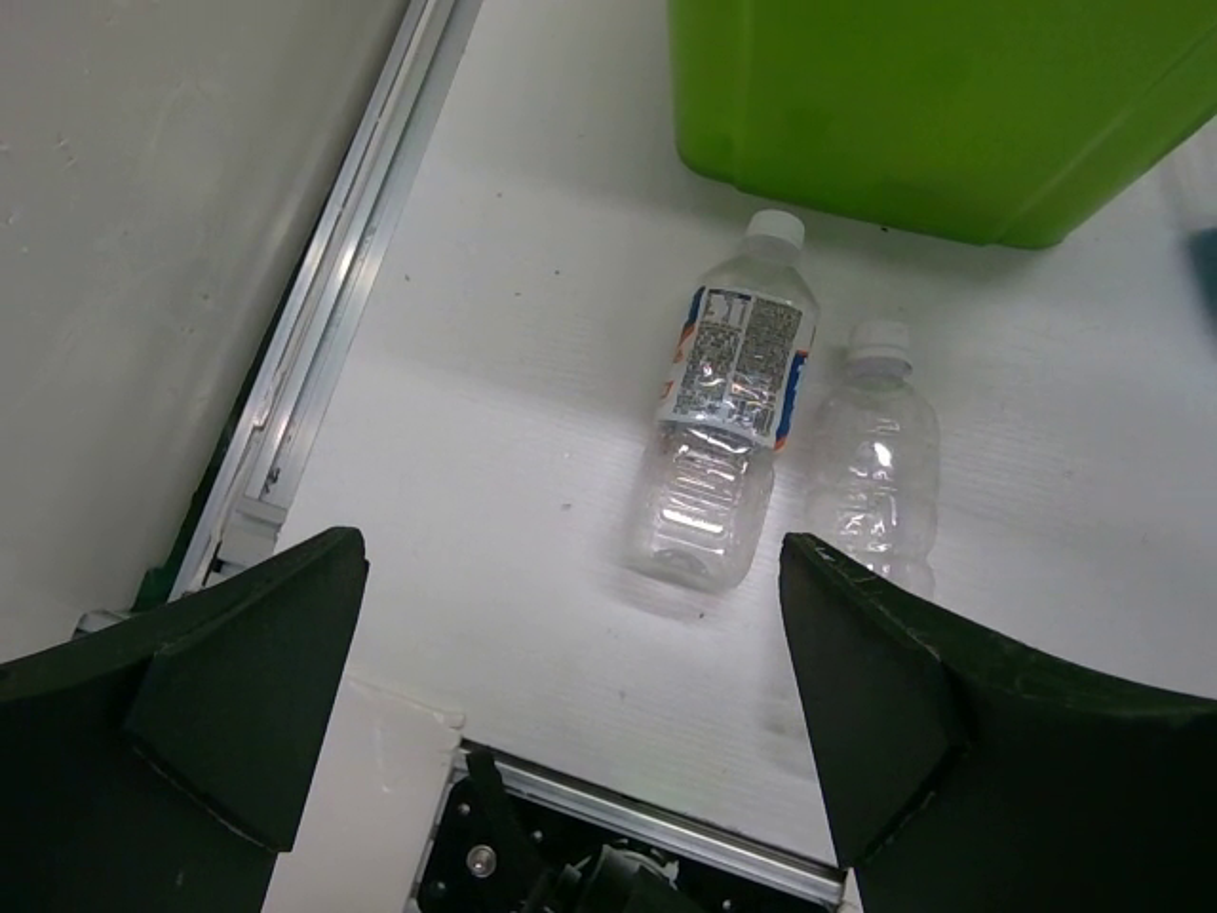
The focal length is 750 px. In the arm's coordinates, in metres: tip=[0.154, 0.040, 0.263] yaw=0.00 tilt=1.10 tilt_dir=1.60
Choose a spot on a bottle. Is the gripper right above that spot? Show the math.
Bottle: pixel (753, 312)
Spot straight below the gripper: (618, 595)
Offset right in the image: about 0.068 m
Offset up in the image: about 0.131 m
Image right, in the arm's axes = (cos(yaw), sin(yaw)) = (cos(0.00), sin(0.00)) = (1.000, 0.000)
Image up, in the arm's axes = (-sin(yaw), cos(yaw)) = (0.000, 1.000)
Move = offset right * image right + offset up * image up = 0.068 * (1.000, 0.000) + 0.131 * (0.000, 1.000) = (0.068, 0.131) m
Goal = tip + move = (0.154, 0.040) + (0.068, 0.131) = (0.222, 0.171) m
Length of the move = sqrt(0.068^2 + 0.131^2) = 0.148 m
Lined up (within 0.02 m)? 0.148 >= 0.02, so no
